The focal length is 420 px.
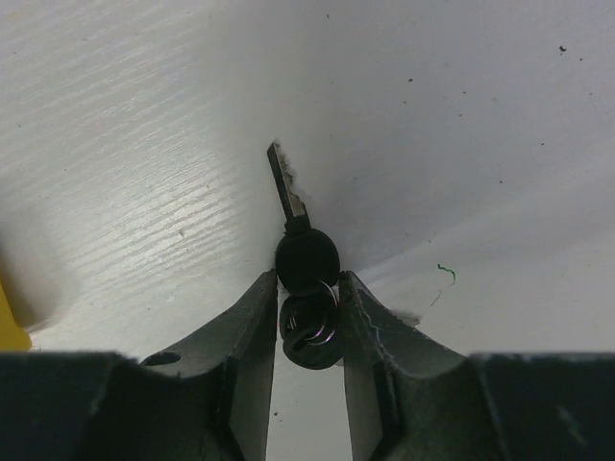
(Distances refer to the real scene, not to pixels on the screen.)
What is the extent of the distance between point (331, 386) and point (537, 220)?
104mm

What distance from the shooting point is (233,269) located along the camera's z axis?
0.494 feet

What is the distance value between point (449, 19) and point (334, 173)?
0.057 metres

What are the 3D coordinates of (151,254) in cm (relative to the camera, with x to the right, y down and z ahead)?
(-5.5, 0.9, 14.7)

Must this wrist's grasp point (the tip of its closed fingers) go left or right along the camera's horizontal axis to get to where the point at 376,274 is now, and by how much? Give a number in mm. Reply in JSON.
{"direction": "right", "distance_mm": 25}

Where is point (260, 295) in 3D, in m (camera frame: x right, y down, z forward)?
(-0.013, 0.018, 0.116)

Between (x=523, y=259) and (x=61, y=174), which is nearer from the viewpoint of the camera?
(x=61, y=174)

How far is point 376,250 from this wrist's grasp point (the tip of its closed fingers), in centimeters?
2.7

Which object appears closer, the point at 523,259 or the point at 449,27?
the point at 449,27

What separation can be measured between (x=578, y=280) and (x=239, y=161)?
137 mm

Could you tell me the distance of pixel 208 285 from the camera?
153 mm

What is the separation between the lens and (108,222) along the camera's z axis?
0.141 m

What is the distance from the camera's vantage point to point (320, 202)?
14.2 centimetres

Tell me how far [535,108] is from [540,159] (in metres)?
0.018

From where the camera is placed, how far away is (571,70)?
0.426 ft

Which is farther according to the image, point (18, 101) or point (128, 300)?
point (128, 300)

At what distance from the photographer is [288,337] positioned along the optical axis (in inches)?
5.73

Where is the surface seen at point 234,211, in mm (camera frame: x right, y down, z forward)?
(-25, -6, 142)

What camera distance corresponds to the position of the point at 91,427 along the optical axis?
31 mm

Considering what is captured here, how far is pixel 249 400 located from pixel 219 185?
0.078 m

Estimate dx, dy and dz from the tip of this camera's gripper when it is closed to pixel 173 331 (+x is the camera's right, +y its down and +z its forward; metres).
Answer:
(-0.051, 0.022, 0.010)

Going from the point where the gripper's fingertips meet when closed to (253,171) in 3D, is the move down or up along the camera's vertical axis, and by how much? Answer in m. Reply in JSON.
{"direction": "up", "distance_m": 0.037}

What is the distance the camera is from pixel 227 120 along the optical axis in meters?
0.131

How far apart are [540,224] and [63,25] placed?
167 millimetres

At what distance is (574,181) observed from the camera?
0.474 feet
